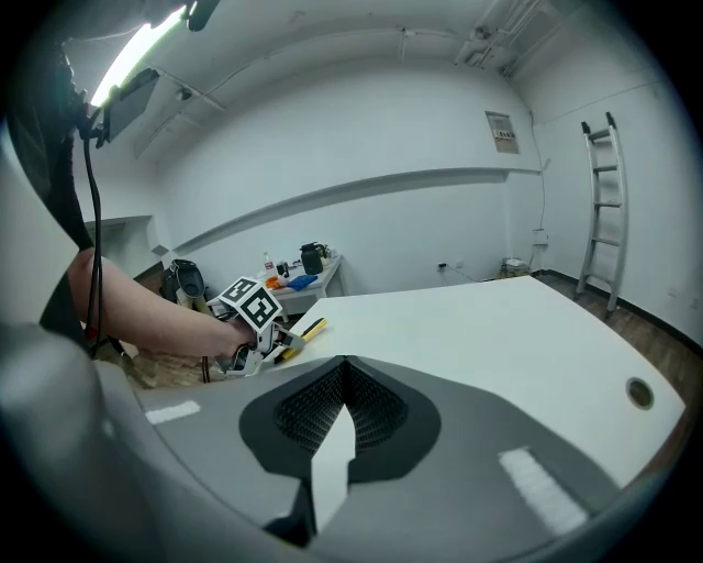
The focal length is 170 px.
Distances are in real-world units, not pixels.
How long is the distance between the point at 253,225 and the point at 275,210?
37.2cm

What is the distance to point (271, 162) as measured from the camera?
148.0cm

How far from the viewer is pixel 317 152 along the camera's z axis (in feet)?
4.663

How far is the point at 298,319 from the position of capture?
6.290 ft

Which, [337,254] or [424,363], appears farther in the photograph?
[337,254]

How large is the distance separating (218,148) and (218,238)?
1199mm

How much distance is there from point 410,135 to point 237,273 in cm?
264.9

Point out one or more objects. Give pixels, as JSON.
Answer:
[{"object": "knife", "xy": [305, 329]}]

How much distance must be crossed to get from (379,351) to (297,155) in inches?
75.59

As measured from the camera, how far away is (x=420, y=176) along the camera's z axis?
146.2 cm

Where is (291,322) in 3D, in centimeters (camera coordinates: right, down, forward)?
(-70.5, 51.8, 185.8)

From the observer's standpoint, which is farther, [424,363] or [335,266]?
[335,266]

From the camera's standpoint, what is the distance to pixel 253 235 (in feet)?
6.108

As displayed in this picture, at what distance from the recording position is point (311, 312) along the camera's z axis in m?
0.559

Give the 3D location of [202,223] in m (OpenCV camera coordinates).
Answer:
(-2.046, -0.757, 1.767)

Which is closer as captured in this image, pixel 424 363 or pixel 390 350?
pixel 424 363

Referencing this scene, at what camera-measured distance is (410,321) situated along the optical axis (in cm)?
38.3

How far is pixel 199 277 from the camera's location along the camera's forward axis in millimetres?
1257
